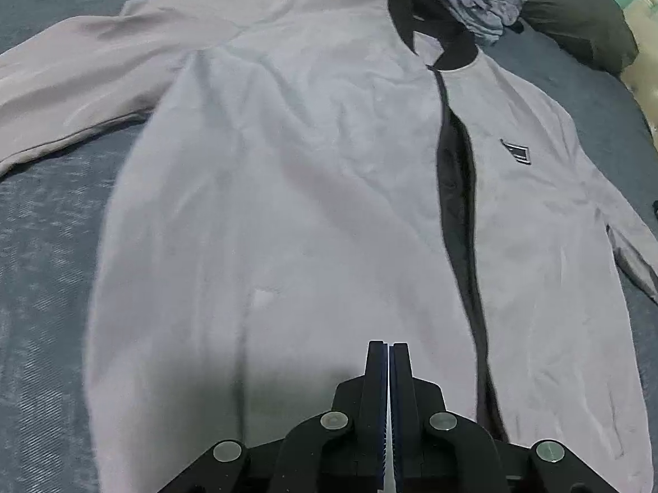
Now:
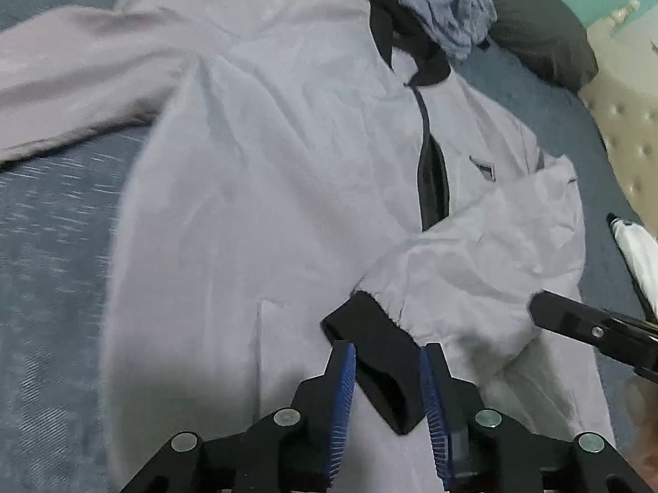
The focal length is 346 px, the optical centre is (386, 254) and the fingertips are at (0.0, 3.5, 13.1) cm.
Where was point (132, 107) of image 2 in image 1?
[133, 104]
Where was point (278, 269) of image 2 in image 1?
[274, 255]
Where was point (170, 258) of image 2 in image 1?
[158, 246]
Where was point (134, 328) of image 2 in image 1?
[118, 314]
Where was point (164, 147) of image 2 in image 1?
[157, 139]
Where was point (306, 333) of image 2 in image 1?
[303, 320]
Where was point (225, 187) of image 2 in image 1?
[220, 173]
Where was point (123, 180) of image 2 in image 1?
[118, 174]
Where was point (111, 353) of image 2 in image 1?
[98, 337]
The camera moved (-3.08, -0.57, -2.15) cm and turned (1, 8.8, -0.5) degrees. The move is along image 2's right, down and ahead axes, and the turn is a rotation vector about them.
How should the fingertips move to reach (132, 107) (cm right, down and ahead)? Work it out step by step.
Match in image 1: (133, 104)
Lens distortion: too large to triangulate
Depth ≈ 17.1 cm
Right of the camera ≈ -17.3 cm
Down from the camera ≈ -10.0 cm
From the fingertips = (right, down, depth) - fingertips = (-17.3, -10.0, 17.1) - (0.0, 3.5, 13.1) = (-17.3, -13.5, 4.0) cm
Is that point where the fingertips would close? no
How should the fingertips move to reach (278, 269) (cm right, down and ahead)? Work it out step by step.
Match in image 1: (274, 255)
Lens distortion: small
Corrected for the turn = (274, 255) rotated by (-1, -8.8, 0.5) degrees = (212, 260)
Disparity in x = 212 - 278 = -66 px
Pixels from centre = 212 - 386 = -174 px
Depth = (focal length × move right - pixels from centre × move ahead) / disparity = (346 × (-3.08) - (-174) × (-2.15)) / (-66) = (-1065.68 - 374.1) / (-66) = -1439.78 / (-66) = 21.8 cm
Right of the camera ≈ -7.1 cm
Down from the camera ≈ 1.0 cm
From the fingertips = (right, down, depth) - fingertips = (-7.1, 1.0, 21.8) - (0.0, 3.5, 13.1) = (-7.1, -2.5, 8.7) cm
Is that point where the fingertips would close? no
